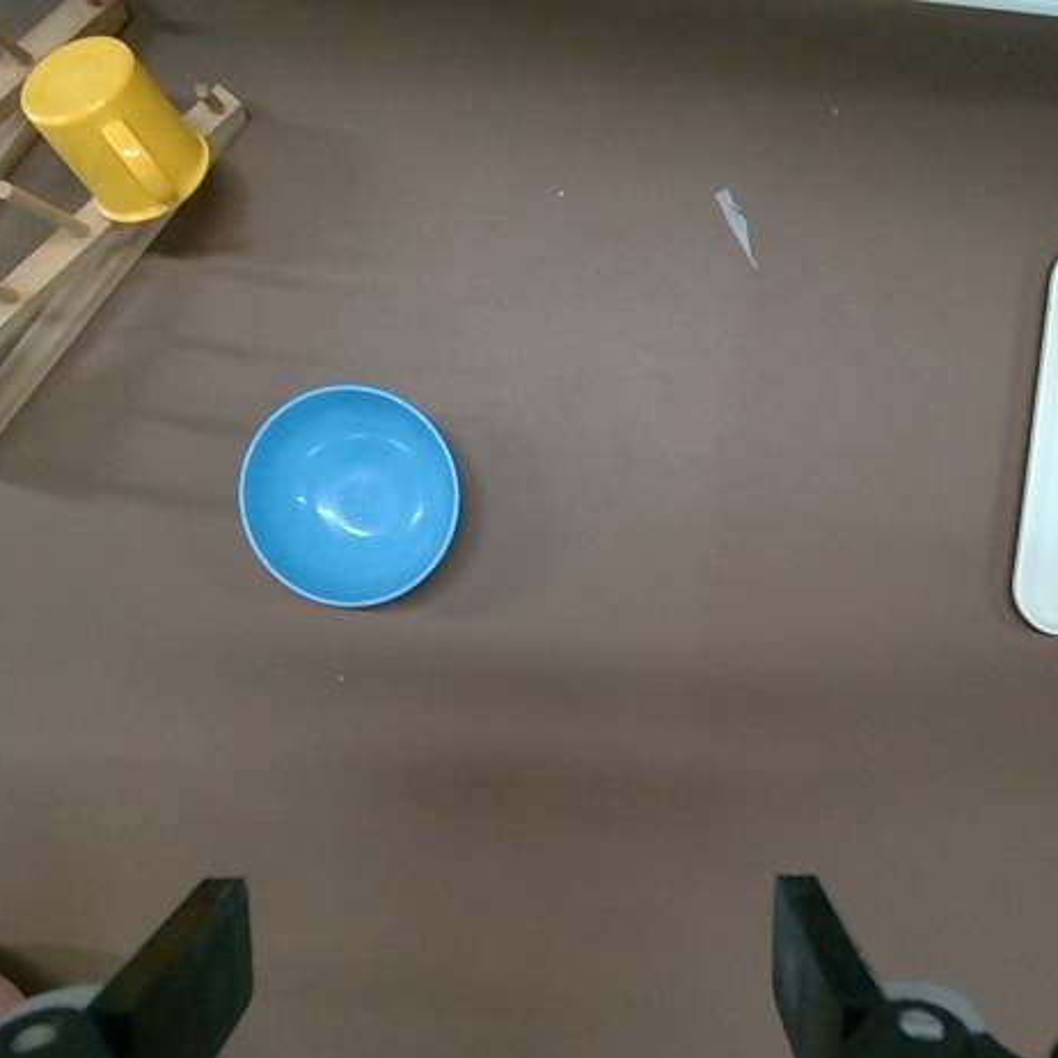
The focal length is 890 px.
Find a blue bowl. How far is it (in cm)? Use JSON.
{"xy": [346, 486], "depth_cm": 57.3}
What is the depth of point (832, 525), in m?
0.590
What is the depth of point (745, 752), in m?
0.602
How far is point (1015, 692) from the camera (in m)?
0.597
